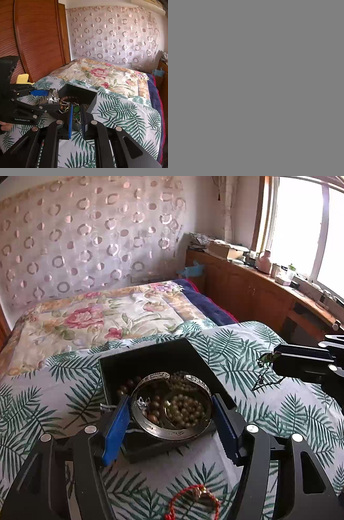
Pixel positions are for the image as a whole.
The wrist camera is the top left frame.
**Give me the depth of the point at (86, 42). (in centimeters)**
189.5 cm.

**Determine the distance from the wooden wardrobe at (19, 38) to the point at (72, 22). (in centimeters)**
170.9 cm.

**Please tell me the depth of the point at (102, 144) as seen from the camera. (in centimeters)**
4.7 cm.

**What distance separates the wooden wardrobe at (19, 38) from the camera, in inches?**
21.0 in.

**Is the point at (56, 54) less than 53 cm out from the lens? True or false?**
False.

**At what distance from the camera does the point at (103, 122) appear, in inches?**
8.8 in.

